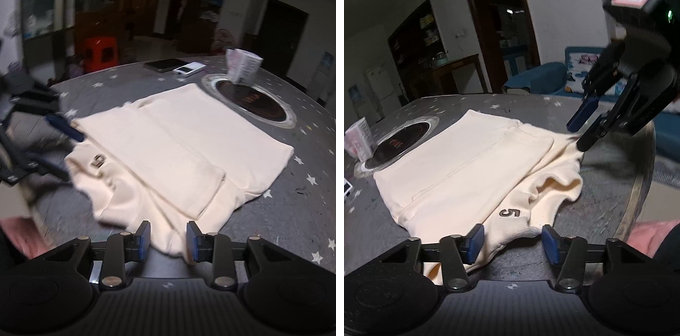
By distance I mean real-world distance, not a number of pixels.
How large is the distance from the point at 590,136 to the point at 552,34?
1956mm

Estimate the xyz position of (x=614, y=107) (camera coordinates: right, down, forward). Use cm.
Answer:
(10.3, -6.3, 16.8)

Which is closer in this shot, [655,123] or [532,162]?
[532,162]

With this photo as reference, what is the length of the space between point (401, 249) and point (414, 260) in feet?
0.051

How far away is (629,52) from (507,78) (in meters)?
2.830

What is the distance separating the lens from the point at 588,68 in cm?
135.9

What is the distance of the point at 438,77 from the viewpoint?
202.0 cm

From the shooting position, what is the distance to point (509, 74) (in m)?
2.960

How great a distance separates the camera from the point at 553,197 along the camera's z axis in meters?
0.198

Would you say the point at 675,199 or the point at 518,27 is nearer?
the point at 675,199

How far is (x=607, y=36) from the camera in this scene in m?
1.297

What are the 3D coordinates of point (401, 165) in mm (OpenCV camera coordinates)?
(-222, -8, 343)

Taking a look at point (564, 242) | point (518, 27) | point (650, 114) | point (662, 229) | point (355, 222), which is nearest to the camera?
point (564, 242)

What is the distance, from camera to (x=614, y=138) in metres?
0.275

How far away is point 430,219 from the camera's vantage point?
19.2cm

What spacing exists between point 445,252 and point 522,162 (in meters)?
0.181

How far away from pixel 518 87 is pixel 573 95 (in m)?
0.421

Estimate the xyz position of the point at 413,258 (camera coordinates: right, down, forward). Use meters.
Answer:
(-0.043, 0.038, 0.068)

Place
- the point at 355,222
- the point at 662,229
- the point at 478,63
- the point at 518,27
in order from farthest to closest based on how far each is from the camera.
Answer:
the point at 518,27 > the point at 478,63 > the point at 355,222 > the point at 662,229

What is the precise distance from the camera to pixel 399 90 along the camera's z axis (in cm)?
386.5

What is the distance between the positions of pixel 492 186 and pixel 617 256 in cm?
16.9

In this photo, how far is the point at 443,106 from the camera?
0.649 metres

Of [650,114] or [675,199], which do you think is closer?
[650,114]
